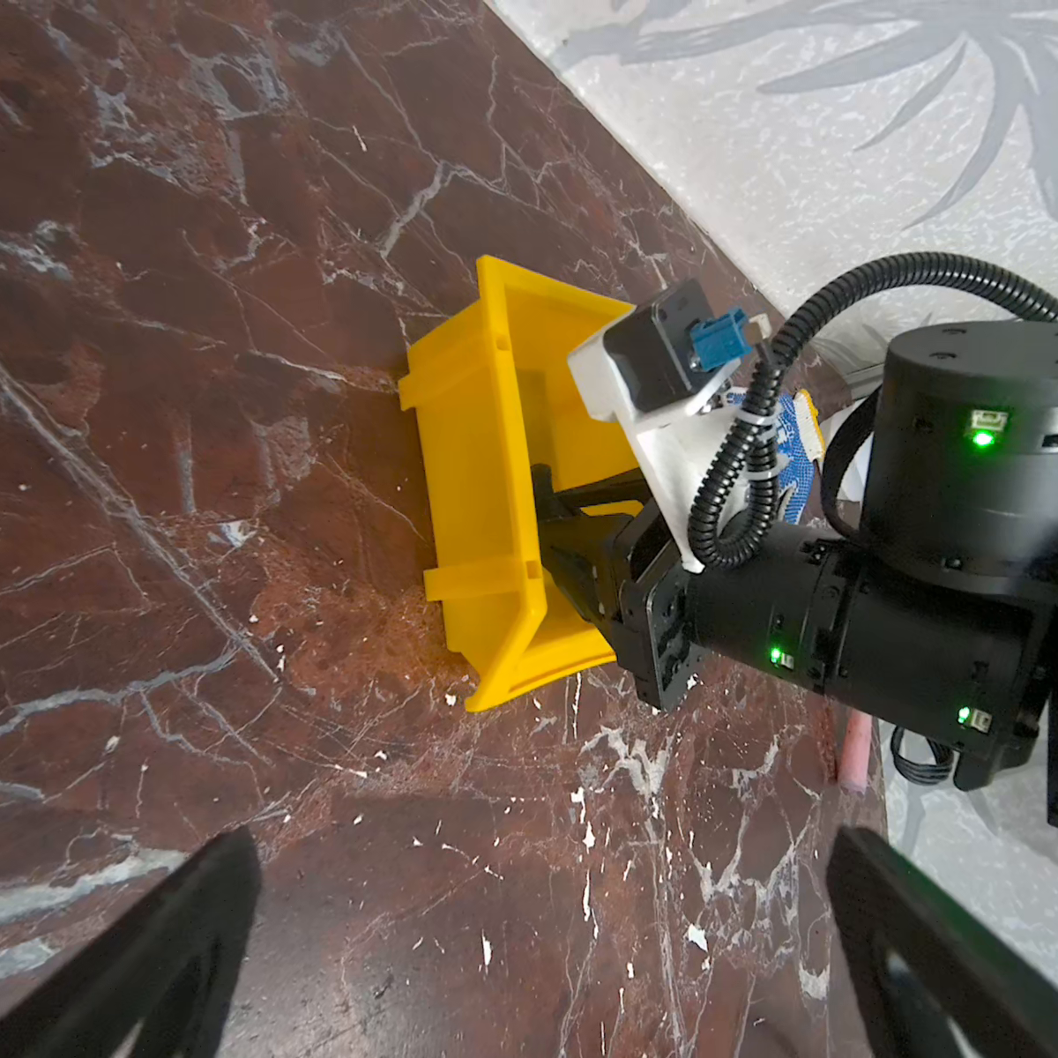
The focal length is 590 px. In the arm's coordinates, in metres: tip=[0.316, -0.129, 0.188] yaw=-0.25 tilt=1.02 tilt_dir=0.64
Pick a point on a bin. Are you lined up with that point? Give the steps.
Bin: pixel (488, 391)
Where the gripper would land, going straight down: (196, 768)
Gap right in the picture ~ 0.073 m
Gap up in the picture ~ 0.139 m
Picture right, in the arm's axes = (cos(yaw), sin(yaw)) = (cos(-0.25), sin(-0.25)) = (0.969, -0.247)
Picture up, in the arm's axes = (-sin(yaw), cos(yaw)) = (0.247, 0.969)
Move = gap right * picture right + gap up * picture up = 0.073 * (0.969, -0.247) + 0.139 * (0.247, 0.969) = (0.105, 0.117) m
Goal = tip + move = (0.316, -0.129) + (0.105, 0.117) = (0.421, -0.012) m
Distance to move = sqrt(0.105**2 + 0.117**2) = 0.157 m
Lined up (within 0.02 m)? 0.157 >= 0.02, so no
